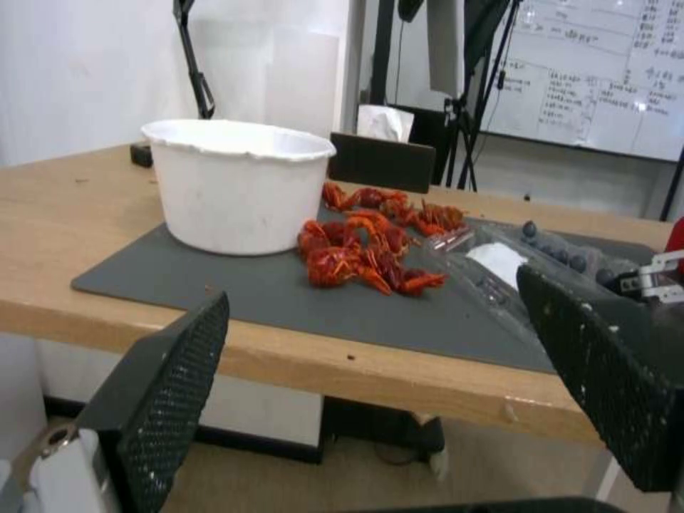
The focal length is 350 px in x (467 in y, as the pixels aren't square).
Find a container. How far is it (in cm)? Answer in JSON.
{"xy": [241, 184], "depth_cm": 35.0}
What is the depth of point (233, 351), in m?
0.27
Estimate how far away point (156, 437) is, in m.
0.08
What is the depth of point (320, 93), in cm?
79.8
